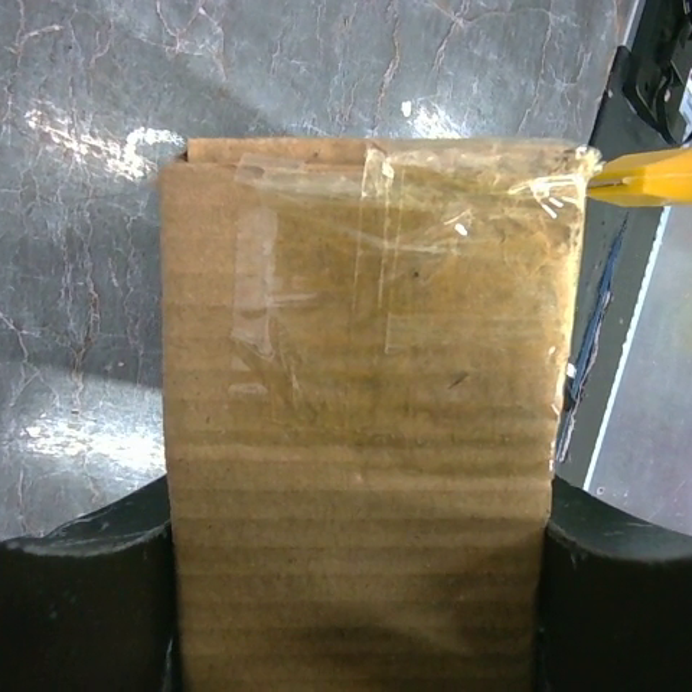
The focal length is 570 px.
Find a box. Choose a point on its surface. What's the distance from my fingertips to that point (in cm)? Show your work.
Where the fingertips would meet: pixel (362, 419), depth ≈ 14.9 cm
Box: pixel (371, 294), depth ≈ 7.3 cm
Ahead = object depth - fingertip depth = 7.3 - 14.9 = -7.6 cm
Right of the fingertips ≈ 0.2 cm
Down from the fingertips ≈ -2.5 cm
Total distance = √(ahead² + right² + down²) = √((-7.6)² + 0.2² + (-2.5)²) = 8.0 cm
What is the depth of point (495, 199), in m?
0.072
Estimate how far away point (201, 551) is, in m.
0.040
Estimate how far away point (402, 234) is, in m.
0.072
